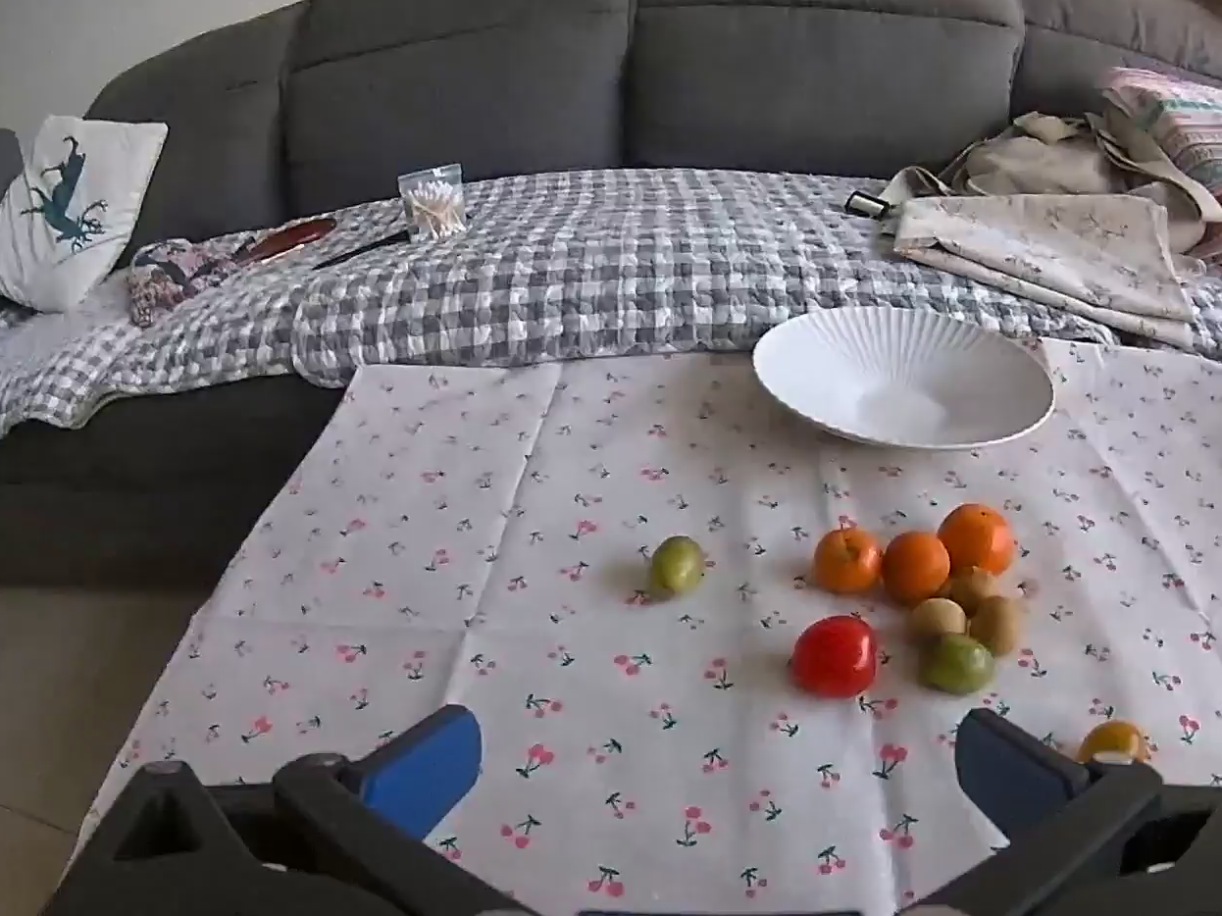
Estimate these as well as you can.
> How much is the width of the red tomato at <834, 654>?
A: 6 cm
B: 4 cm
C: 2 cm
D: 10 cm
B
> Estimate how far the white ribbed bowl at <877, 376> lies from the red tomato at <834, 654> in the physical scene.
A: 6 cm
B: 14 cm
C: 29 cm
C
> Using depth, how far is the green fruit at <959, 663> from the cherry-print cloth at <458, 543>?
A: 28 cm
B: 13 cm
A
